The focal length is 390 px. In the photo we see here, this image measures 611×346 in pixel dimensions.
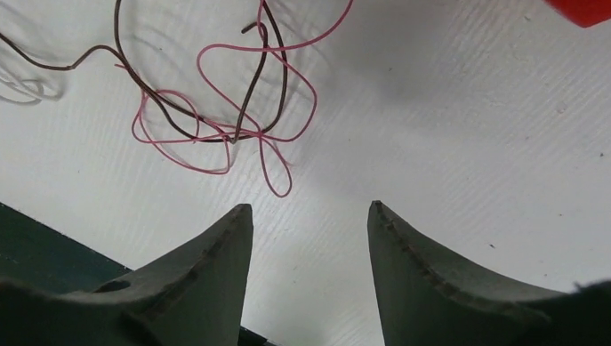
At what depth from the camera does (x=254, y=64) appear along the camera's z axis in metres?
0.18

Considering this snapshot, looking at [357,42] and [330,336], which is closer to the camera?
[357,42]

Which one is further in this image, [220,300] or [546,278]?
[546,278]

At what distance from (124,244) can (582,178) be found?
0.941ft

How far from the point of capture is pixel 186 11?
0.573 ft

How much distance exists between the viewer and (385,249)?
4.42 inches

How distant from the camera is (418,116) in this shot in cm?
17.8

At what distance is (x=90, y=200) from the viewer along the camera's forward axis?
0.26 m

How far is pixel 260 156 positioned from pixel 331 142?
4.1cm

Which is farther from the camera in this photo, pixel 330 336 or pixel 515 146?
pixel 330 336

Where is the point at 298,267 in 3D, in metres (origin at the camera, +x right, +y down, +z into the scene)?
(-0.004, 0.062, 0.254)

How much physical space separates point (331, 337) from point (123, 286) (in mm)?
247

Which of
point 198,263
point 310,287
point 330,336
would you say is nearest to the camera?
point 198,263

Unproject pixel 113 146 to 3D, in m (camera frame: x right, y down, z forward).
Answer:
(-0.115, -0.016, 0.231)

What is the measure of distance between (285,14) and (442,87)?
0.251 feet

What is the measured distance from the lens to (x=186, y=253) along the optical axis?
0.10 meters

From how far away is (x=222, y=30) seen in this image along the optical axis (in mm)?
176

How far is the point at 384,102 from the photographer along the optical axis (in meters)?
0.18

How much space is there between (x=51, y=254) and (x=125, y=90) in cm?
18.6

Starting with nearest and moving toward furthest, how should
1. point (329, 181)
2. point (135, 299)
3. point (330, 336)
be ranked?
point (135, 299) < point (329, 181) < point (330, 336)

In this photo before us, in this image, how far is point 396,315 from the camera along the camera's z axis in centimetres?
10.0

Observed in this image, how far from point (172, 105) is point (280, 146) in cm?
6.1

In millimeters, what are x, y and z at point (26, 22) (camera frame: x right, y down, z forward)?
(-143, -77, 196)
